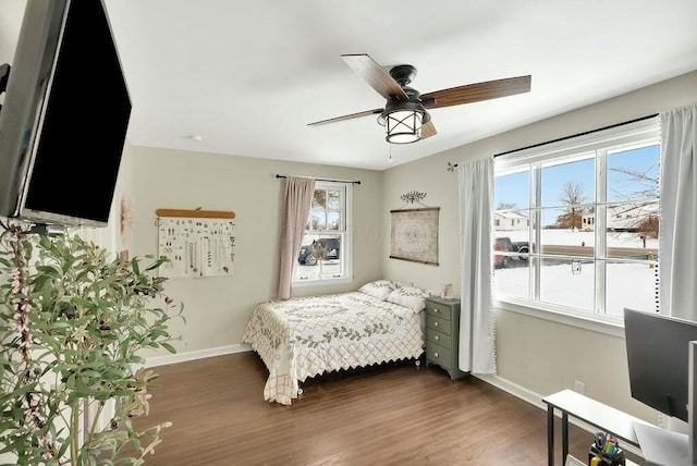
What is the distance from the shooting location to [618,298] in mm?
2557

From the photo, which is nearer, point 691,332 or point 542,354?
point 691,332

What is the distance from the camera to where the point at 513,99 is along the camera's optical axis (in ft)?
8.29

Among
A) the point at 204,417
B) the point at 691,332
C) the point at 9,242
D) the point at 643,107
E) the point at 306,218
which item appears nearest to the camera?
the point at 9,242

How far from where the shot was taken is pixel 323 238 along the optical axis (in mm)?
4961

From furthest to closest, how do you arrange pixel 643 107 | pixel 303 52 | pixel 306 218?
pixel 306 218
pixel 643 107
pixel 303 52

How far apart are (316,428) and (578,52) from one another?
9.95 feet

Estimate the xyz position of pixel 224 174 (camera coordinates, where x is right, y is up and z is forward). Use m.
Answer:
(-1.55, 0.73, 4.24)

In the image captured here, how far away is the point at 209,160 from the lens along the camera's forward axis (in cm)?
416

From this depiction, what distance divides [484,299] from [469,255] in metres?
0.46

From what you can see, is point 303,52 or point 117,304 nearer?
point 117,304

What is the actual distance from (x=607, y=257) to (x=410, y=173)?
2.56m

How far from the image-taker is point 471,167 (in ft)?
11.6

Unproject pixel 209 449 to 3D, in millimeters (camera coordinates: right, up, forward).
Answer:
(-973, -1514, 2371)

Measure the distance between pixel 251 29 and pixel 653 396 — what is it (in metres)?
2.54

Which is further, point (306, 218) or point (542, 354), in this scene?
point (306, 218)

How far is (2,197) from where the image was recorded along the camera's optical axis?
60 cm

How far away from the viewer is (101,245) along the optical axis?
91.8 inches

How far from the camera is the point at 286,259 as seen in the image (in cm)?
445

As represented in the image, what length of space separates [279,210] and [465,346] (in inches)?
110

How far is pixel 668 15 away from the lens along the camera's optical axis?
1.56 metres

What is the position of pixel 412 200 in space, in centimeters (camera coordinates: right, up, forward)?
(86, 44, 459)

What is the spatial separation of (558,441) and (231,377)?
295cm
